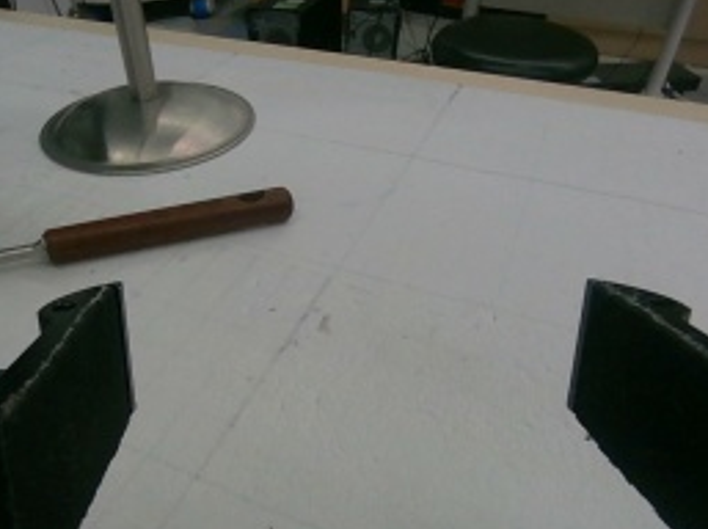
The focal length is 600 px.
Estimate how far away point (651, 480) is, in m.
0.09
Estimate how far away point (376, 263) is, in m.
0.29
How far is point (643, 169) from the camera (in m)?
0.36
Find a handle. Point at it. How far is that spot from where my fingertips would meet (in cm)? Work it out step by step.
Where the fingertips would meet: pixel (336, 329), depth ≈ 11.2 cm
Handle: pixel (161, 227), depth ≈ 29.9 cm
Ahead = object depth − fingertip depth = 29.9 − 11.2 = 18.7 cm
Right of the fingertips ≈ -7.3 cm
Down from the fingertips ≈ -4.0 cm
Straight-line distance = √(ahead² + right² + down²) = √(18.7² + (-7.3)² + (-4.0)²) = 20.5 cm
